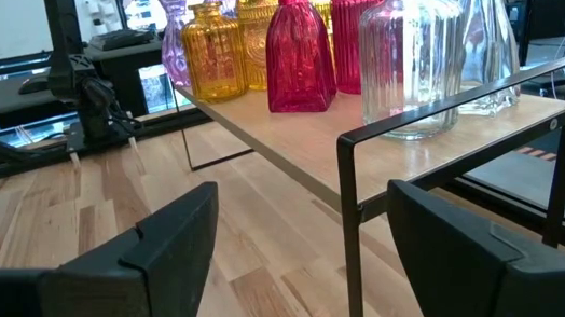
**If the yellow vase at <212, 31> and the red vase at <301, 85> are sorted by x with reverse=False, which ends up last, the yellow vase at <212, 31> or the red vase at <301, 85>?**
the red vase

**Would a robot that believes the red vase at <301, 85> is further right than the yellow vase at <212, 31> in this view be mistaken?**
no

